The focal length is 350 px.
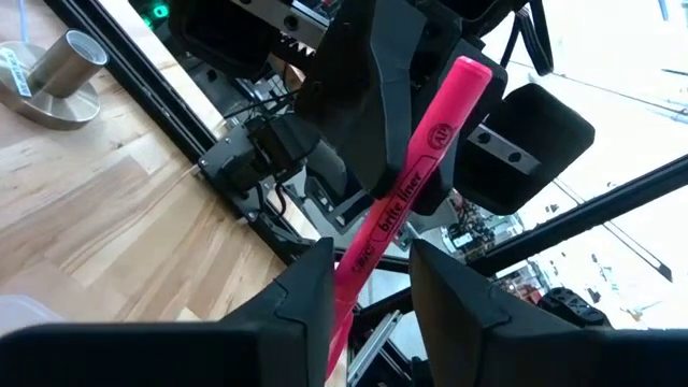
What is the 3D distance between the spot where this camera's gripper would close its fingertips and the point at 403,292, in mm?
571

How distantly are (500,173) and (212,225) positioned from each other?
1.362 feet

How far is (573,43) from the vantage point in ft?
11.650

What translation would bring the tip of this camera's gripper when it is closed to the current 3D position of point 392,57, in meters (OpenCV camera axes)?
(0.006, -0.068, 0.013)

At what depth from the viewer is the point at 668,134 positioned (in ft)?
9.856

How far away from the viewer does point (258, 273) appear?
1.748 ft

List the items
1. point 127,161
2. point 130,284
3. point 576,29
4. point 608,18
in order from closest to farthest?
point 130,284
point 127,161
point 608,18
point 576,29

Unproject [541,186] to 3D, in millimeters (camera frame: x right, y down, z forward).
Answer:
(101, -5, 179)

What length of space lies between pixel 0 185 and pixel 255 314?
0.358 meters

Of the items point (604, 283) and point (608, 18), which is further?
point (604, 283)

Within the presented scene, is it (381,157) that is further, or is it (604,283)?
(604,283)

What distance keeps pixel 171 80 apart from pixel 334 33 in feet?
1.772

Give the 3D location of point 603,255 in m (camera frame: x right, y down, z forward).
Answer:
(2.739, 0.628, 3.670)

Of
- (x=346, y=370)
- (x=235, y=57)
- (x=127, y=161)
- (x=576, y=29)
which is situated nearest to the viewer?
(x=235, y=57)

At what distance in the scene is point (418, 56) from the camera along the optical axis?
0.505 feet

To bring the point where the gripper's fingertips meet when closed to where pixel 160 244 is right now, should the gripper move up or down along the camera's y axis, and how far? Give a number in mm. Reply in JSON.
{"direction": "down", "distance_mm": 37}

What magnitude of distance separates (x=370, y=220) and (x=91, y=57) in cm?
38.4

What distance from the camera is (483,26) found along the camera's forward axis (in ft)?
0.553

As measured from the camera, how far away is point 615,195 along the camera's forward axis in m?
0.542

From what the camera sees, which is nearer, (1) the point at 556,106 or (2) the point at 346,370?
(1) the point at 556,106

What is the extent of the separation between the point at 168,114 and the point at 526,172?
1.616ft

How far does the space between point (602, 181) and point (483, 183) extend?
4174 millimetres

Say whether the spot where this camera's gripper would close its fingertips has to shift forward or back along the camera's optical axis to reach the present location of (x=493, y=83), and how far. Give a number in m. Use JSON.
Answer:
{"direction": "forward", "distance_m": 0.041}

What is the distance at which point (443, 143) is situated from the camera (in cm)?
9.4

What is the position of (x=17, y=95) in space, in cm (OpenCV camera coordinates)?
(-31.1, -9.6, 32.6)

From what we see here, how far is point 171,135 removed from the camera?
1.675 ft

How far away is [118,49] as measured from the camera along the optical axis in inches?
19.28
